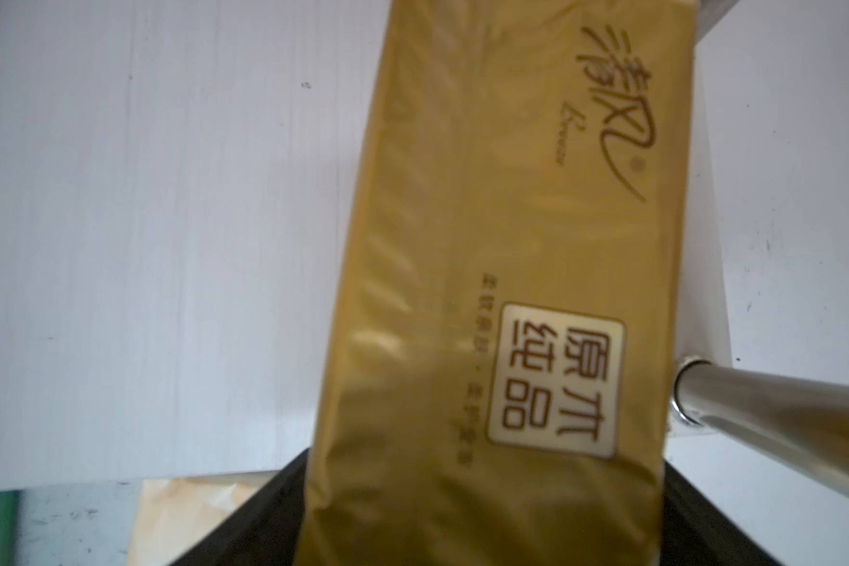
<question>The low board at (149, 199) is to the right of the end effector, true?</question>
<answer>No.</answer>
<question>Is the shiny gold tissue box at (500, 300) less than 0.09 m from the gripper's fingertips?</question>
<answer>Yes.</answer>
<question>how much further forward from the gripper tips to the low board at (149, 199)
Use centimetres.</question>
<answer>7.6 cm.</answer>
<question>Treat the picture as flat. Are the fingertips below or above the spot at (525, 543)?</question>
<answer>Above.</answer>
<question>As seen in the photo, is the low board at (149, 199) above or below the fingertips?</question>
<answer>Above.</answer>
